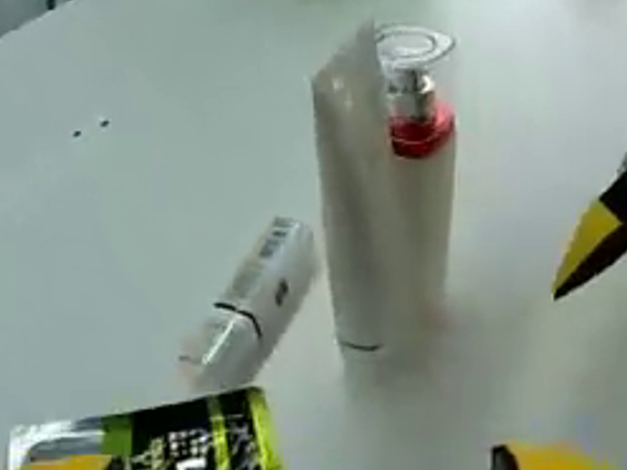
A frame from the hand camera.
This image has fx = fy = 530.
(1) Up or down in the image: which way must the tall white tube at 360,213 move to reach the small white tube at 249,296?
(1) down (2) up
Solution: 1
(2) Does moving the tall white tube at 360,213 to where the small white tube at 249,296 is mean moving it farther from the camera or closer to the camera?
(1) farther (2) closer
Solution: 1
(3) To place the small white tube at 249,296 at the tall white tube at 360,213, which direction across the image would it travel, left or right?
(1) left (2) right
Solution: 2
